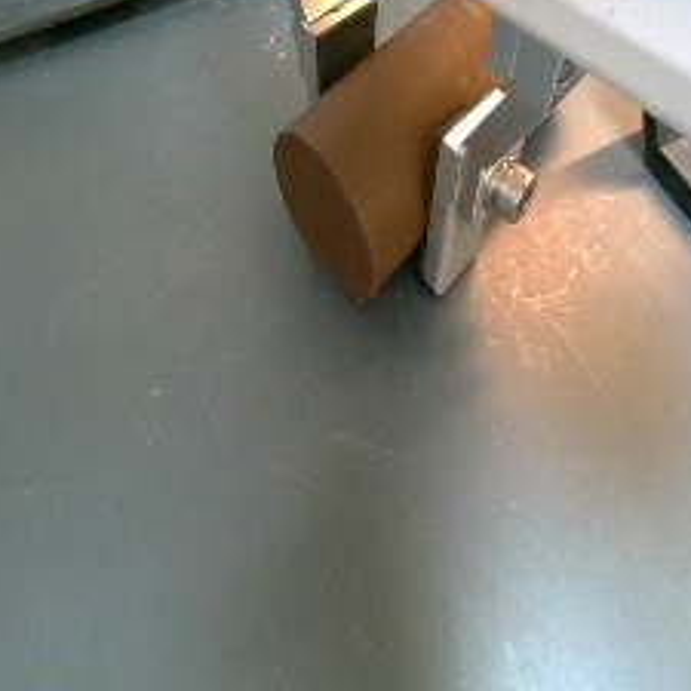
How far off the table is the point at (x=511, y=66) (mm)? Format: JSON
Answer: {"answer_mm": 51}
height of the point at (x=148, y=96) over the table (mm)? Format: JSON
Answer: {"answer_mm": 0}
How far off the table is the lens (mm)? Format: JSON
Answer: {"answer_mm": 116}
